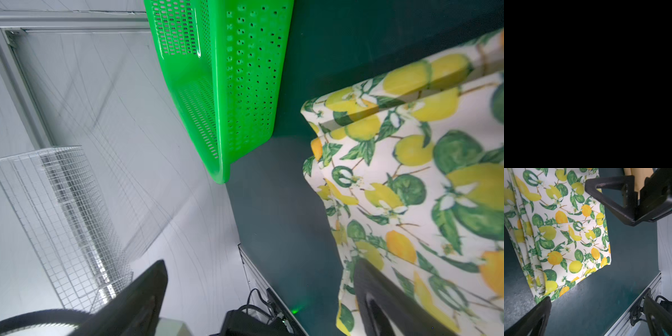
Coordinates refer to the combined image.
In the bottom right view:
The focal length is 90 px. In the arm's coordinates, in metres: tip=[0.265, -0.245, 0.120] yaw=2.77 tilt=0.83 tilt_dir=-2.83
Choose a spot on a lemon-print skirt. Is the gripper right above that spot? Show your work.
Lemon-print skirt: pixel (566, 226)
Where the gripper would land: (564, 283)
Offset right in the picture: about 0.006 m
Offset up in the picture: about 0.090 m
Picture right, in the arm's axes = (cos(yaw), sin(yaw)) = (cos(2.77), sin(2.77)) = (-0.932, 0.363)
Picture up, in the arm's axes = (-sin(yaw), cos(yaw)) = (-0.363, -0.932)
Move = offset right * picture right + offset up * picture up = 0.006 * (-0.932, 0.363) + 0.090 * (-0.363, -0.932) = (-0.038, -0.082) m
Goal = tip + move = (0.265, -0.245) + (-0.038, -0.082) = (0.227, -0.327) m
Length of the move = sqrt((-0.038)^2 + (-0.082)^2) = 0.090 m
Lined up (within 0.02 m)? 0.090 >= 0.02, so no
